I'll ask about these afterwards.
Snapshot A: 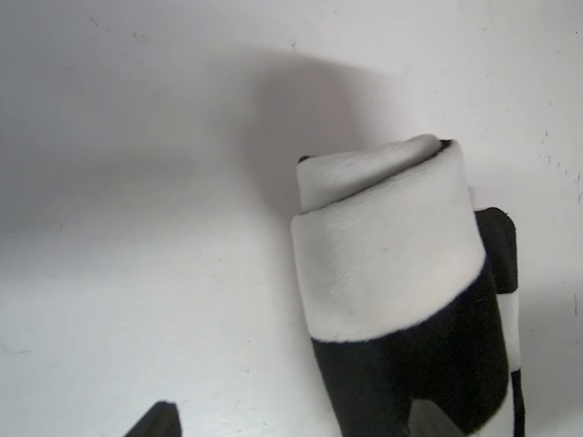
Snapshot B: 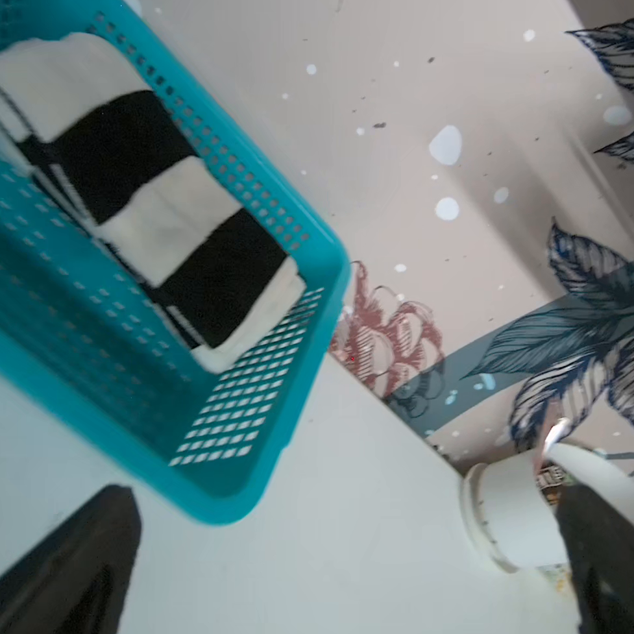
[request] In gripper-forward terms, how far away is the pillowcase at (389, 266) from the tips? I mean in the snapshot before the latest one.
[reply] about 50 mm
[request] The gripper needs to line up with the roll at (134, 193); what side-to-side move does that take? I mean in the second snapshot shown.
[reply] 152 mm to the left
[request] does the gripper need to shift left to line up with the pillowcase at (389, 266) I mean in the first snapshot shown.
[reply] no
